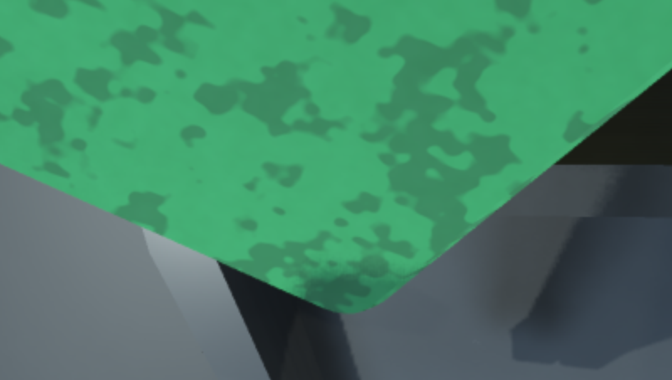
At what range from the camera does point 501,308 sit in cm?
11.6

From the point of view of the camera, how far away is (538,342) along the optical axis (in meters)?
0.121

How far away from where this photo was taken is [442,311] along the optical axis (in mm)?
119

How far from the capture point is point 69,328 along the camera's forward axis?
5.62 inches

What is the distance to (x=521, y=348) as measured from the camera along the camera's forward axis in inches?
4.82

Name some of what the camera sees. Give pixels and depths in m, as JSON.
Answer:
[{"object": "tray", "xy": [656, 321], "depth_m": 0.113}]

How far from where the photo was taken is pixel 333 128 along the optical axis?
0.164 ft
